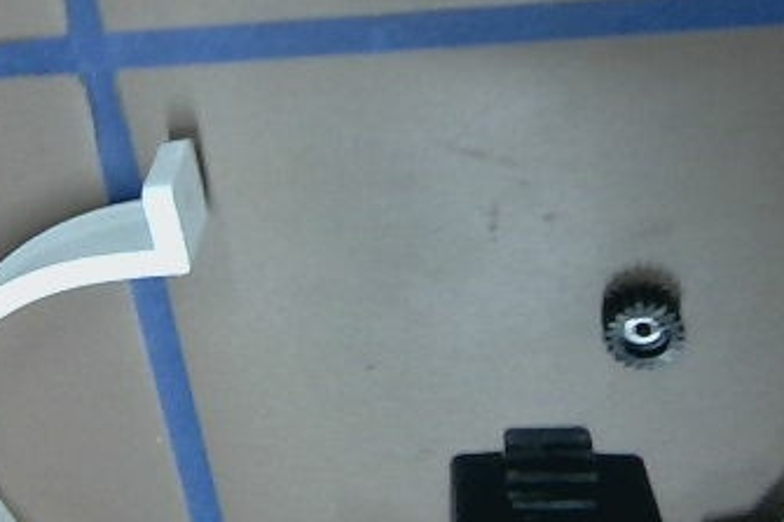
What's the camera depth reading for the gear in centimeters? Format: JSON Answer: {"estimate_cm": 28.7}
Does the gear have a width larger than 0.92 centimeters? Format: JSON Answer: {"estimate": true}
